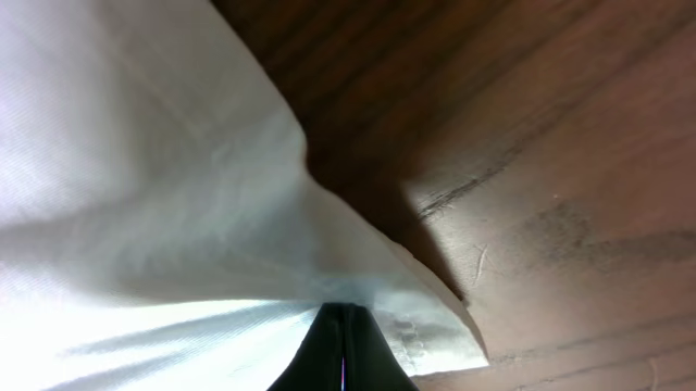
The estimated depth of point (x=201, y=340) from the camera is 4.0 inches.
The depth gap between point (x=513, y=19) and the farther point (x=127, y=355) is 1.6 inches.
The z-distance from the camera to point (x=414, y=21) is 2.5 inches.
The range from the camera to point (x=562, y=19) is 2.5 inches.
The estimated distance from point (x=201, y=340) to point (x=127, y=355) is 1.0 inches.
From the viewpoint of this photo, point (x=268, y=112) is 2.8 inches away.
The distance between the lens and point (x=53, y=71) is 2.7 inches.
